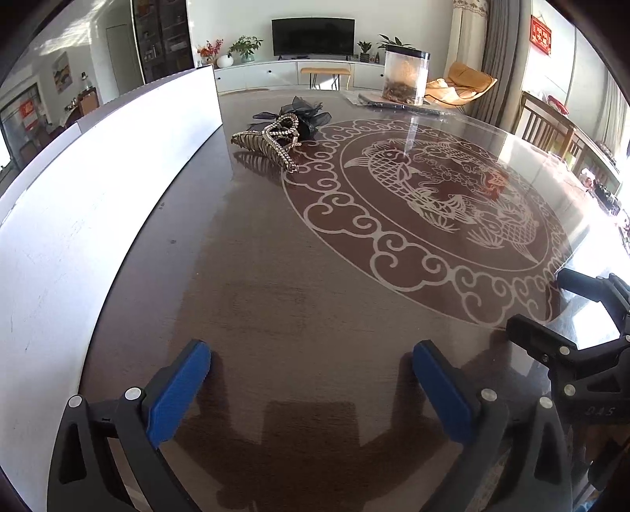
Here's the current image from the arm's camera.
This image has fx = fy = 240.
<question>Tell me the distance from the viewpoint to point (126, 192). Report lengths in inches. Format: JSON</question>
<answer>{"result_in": 5.8}</answer>
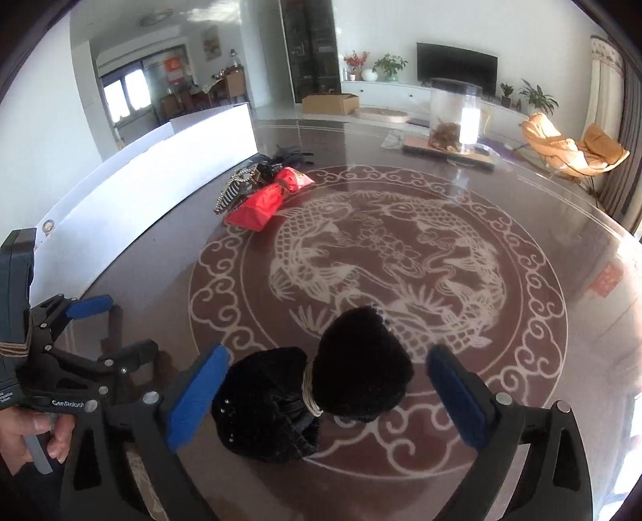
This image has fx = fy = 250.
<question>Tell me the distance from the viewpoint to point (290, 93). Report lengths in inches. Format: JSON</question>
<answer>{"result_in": 136.0}</answer>
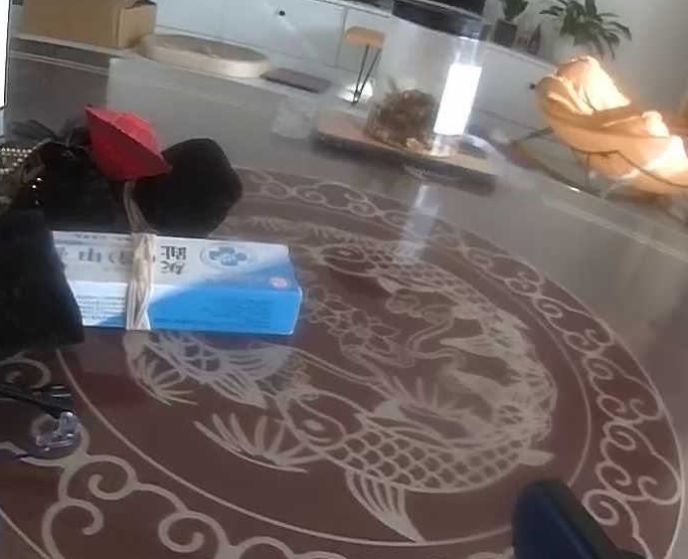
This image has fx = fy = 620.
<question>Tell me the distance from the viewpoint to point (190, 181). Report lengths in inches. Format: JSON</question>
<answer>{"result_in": 11.1}</answer>
